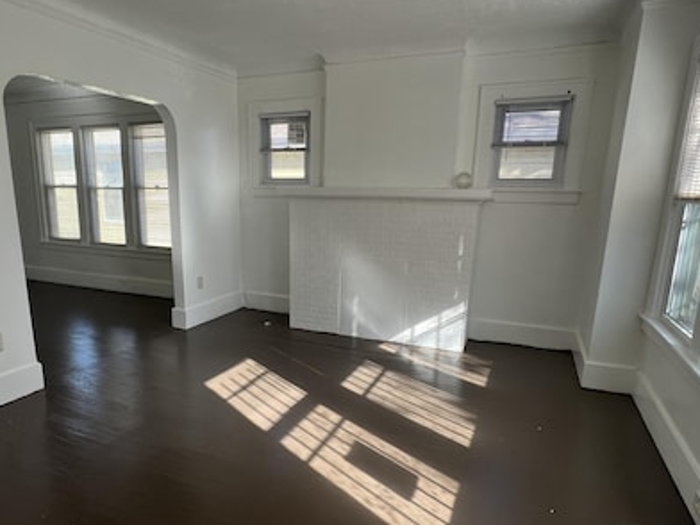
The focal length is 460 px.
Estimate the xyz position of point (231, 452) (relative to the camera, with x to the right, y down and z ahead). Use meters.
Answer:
(-0.63, 1.01, 2.32)

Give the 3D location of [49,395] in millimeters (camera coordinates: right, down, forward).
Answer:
(-2000, 889, 2881)

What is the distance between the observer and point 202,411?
2.74 metres

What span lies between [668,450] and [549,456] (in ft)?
1.90

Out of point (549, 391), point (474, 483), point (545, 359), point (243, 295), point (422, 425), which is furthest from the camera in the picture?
point (243, 295)

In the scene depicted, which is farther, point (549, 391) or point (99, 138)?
point (99, 138)

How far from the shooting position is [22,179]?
6115 mm

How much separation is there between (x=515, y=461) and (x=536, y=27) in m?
3.08

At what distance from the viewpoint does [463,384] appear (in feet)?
10.9

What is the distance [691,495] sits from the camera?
2.01 m

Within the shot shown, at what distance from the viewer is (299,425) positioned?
8.61 ft

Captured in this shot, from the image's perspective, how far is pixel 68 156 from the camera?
19.3 ft

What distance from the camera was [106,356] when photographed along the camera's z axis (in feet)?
11.9

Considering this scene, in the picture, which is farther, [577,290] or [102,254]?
[102,254]

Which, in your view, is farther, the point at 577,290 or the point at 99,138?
the point at 99,138

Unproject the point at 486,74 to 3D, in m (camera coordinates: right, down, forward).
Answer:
(1.12, -1.54, 4.09)

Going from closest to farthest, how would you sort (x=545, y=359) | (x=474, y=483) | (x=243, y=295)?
(x=474, y=483)
(x=545, y=359)
(x=243, y=295)

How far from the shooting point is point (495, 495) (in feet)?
6.80

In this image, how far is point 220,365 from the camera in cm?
350

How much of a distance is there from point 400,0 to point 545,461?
2.89m

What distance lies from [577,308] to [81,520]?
3.88m

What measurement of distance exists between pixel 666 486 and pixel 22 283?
378cm

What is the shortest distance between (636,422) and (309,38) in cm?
362
